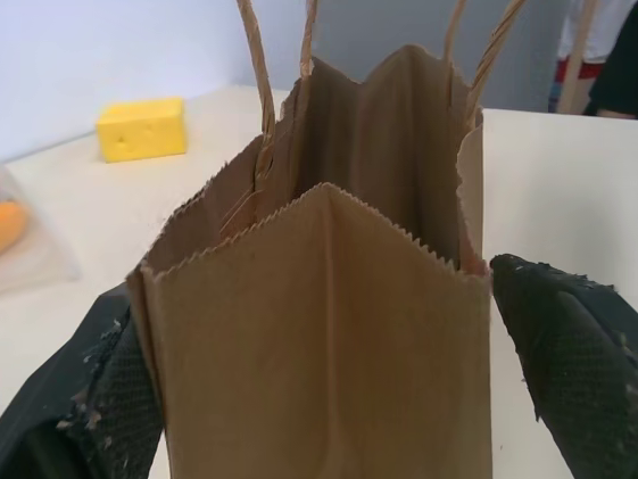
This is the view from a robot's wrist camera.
**What's the camera depth reading for pixel [456, 274]?**
7.1 centimeters or so.

**What depth does the camera see pixel [145, 468] at?**
I'd estimate 6.8 centimeters.

**Can you tell how far pixel [576, 324] is from the camera?**
Depth: 6.8 centimeters.

**which one is more distant pixel [440, 436] or pixel [616, 213]**
Farther: pixel [616, 213]

**For this image, determine the depth of pixel [589, 263].**
I'd estimate 32.1 centimeters.

